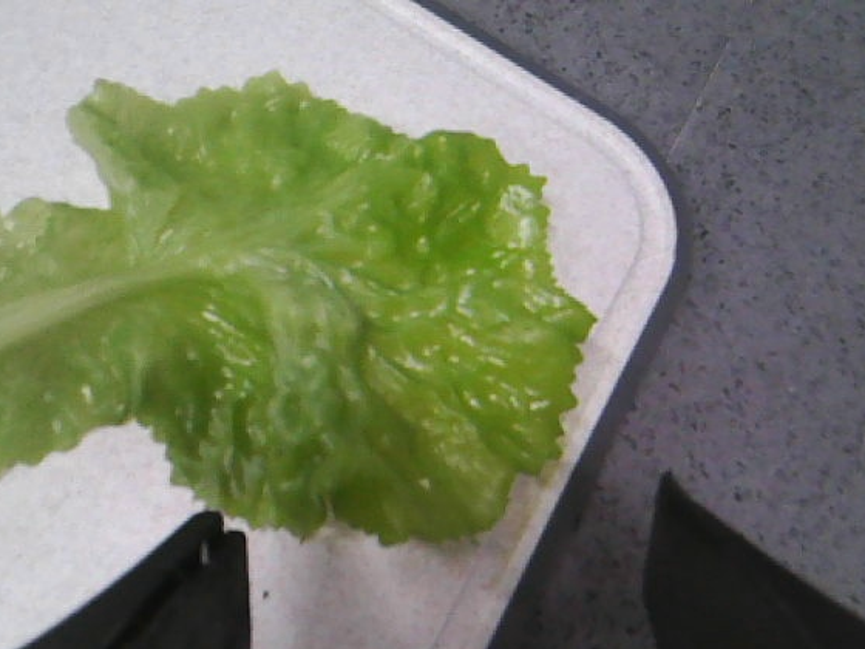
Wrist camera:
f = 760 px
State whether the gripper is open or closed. Open
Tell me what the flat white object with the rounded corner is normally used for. Holding or preparing food
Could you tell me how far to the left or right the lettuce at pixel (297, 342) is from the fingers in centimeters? 3.0 cm to the left
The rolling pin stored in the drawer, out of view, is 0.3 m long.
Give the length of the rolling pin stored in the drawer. 0.3 m
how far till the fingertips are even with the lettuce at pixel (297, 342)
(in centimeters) around 4.5 cm
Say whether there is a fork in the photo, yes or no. No
